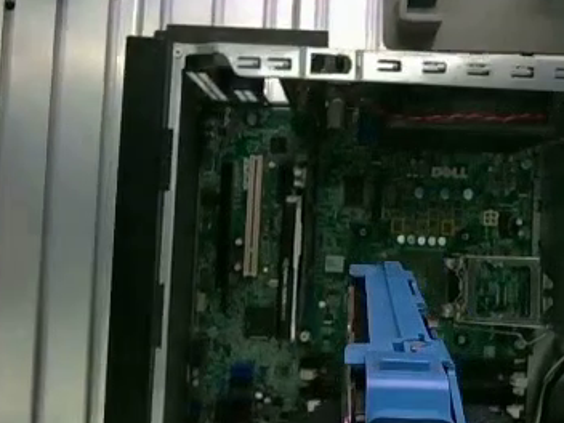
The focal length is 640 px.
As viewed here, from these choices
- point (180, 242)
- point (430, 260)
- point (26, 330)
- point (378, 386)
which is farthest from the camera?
point (26, 330)

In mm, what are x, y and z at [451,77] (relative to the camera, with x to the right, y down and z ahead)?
(83, -65, 302)

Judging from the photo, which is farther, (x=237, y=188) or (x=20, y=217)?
(x=20, y=217)

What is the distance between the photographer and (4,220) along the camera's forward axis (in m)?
0.505

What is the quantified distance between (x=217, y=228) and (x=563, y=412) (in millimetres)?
287

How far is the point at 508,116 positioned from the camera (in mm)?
311

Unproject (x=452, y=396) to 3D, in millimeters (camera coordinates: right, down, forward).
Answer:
(36, 39, 133)

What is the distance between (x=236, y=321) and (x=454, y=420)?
34.7cm

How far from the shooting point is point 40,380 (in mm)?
499

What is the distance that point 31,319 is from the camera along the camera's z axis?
1.643ft

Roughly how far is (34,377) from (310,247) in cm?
23.0

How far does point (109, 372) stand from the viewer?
0.314 metres

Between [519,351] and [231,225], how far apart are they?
0.748 ft

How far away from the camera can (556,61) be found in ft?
0.979

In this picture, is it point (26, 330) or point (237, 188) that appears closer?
point (237, 188)

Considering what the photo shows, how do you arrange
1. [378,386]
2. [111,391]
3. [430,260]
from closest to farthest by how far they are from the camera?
[378,386], [111,391], [430,260]

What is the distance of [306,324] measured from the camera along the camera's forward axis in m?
0.462

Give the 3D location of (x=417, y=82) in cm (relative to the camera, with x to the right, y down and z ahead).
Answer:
(6.6, -6.3, 30.4)

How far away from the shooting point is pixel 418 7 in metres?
0.453

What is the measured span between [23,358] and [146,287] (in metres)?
0.238

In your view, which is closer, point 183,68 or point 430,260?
point 183,68

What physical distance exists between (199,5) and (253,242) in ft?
0.623

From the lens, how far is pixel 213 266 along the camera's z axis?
0.467 metres
